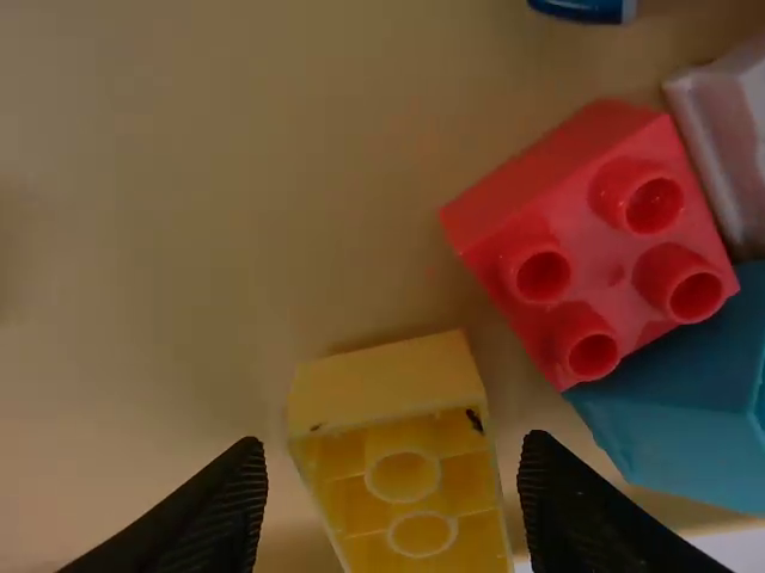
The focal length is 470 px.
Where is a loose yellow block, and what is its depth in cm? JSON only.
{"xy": [389, 387], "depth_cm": 8.1}
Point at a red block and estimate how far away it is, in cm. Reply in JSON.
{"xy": [610, 239], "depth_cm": 6.5}
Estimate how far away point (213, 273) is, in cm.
8.5
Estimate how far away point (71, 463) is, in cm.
10.4
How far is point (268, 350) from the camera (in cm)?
9.3
